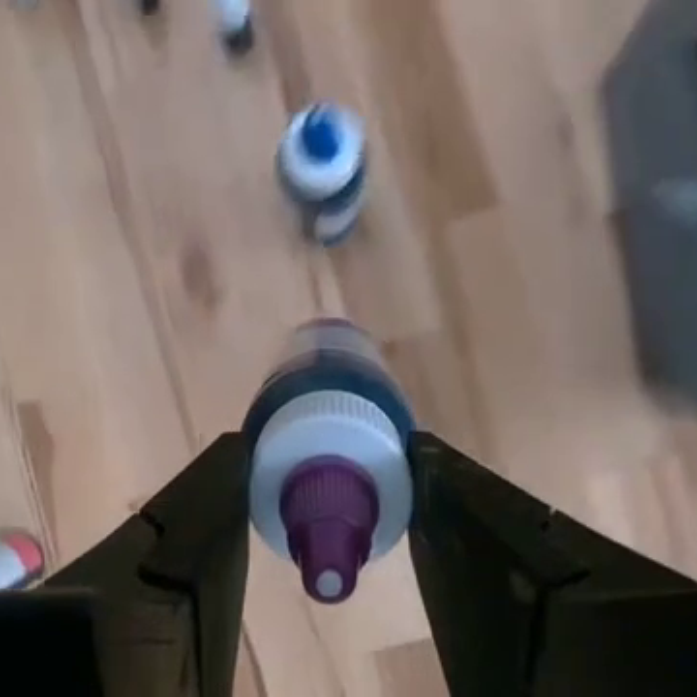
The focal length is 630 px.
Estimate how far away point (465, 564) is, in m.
0.08
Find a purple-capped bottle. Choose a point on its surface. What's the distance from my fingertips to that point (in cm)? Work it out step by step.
Where the fingertips would meet: at (332, 457), depth ≈ 10.9 cm
Purple-capped bottle: at (328, 423), depth ≈ 9.4 cm
Ahead = object depth - fingertip depth = 9.4 - 10.9 = -1.5 cm
Right of the fingertips ≈ -0.2 cm
Down from the fingertips ≈ -0.8 cm
Distance = √(ahead² + right² + down²) = √((-1.5)² + (-0.2)² + (-0.8)²) = 1.7 cm
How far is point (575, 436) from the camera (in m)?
0.29
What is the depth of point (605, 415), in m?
0.29
